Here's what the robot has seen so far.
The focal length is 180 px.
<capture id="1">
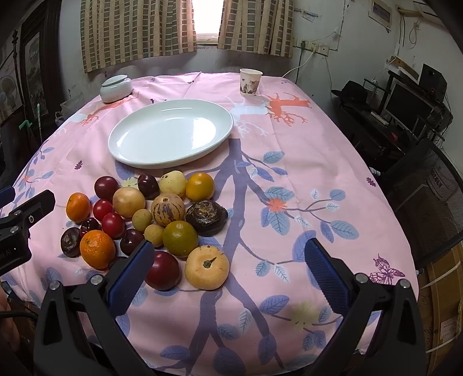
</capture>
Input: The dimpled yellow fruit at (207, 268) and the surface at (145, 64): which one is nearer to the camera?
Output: It looks like the dimpled yellow fruit at (207, 268) is nearer.
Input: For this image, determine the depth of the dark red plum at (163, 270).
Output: Approximately 14.7 centimetres.
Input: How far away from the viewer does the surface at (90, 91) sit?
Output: Maybe 102.2 centimetres.
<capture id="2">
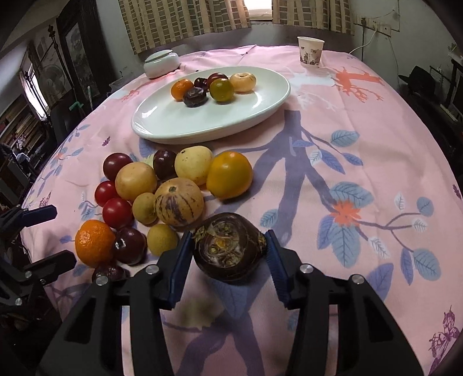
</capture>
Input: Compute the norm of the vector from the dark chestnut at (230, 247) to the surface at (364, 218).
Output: approx 11.4 centimetres
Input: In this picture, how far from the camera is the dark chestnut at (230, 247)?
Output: Maybe 10.0 centimetres.
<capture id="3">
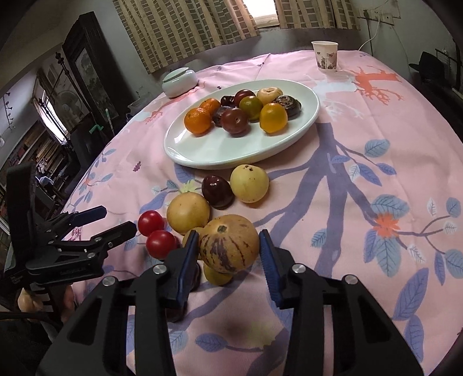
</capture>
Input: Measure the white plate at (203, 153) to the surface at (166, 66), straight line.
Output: The distance is about 139.1 centimetres.
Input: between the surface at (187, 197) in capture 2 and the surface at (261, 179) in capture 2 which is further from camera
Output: That would be the surface at (261, 179) in capture 2.
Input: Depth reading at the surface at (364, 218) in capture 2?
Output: I'd say 11.9 centimetres.
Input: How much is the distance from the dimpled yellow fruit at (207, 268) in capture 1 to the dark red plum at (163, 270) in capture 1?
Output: ~4.2 centimetres
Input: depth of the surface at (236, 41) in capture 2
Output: 90.3 centimetres or so.
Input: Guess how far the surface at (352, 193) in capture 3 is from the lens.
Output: About 14.6 centimetres from the camera.
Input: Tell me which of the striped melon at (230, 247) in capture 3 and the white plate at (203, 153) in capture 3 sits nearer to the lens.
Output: The striped melon is closer to the camera.
